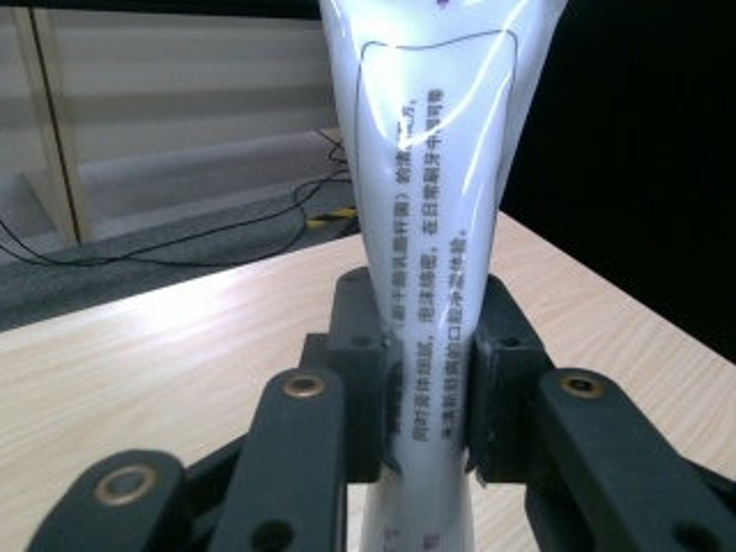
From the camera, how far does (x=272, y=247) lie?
161.2 cm

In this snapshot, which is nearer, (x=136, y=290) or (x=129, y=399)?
(x=129, y=399)

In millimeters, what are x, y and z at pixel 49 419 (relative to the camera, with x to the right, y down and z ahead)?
(-187, 84, 290)

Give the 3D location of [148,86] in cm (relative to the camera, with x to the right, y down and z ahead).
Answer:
(-57.4, -49.6, 129.9)

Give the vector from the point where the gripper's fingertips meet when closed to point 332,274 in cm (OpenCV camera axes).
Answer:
(-4.1, -0.9, 33.3)

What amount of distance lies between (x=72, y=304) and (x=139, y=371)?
3.564 feet

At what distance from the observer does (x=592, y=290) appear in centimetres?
50.2

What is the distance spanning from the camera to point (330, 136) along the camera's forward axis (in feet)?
7.388

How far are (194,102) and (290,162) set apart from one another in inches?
24.98

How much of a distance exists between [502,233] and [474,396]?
1.638 feet

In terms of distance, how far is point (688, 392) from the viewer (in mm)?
410

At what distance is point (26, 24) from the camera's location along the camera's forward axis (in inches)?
41.23

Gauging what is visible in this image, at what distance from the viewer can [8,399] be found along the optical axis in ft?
0.970

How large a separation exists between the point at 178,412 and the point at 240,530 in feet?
0.944

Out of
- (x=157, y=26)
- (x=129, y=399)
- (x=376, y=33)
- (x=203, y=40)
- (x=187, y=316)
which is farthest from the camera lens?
(x=203, y=40)

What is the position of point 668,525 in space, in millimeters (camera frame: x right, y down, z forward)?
(30, 25, 49)

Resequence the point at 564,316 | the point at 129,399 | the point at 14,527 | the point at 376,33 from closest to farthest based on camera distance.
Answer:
the point at 376,33
the point at 14,527
the point at 129,399
the point at 564,316

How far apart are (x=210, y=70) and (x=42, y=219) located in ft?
2.189

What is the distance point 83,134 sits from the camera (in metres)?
1.264

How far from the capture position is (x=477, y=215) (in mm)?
78

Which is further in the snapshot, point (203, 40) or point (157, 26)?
point (203, 40)

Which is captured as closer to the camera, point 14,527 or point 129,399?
point 14,527

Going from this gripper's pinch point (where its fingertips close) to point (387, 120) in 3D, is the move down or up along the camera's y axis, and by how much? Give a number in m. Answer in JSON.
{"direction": "up", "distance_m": 0.031}

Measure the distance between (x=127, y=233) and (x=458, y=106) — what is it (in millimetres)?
1625

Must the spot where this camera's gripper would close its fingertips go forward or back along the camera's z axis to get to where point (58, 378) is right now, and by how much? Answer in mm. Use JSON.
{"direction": "forward", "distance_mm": 199}

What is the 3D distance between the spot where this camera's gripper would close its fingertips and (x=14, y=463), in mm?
269

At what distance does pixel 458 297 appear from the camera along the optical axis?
0.081 meters
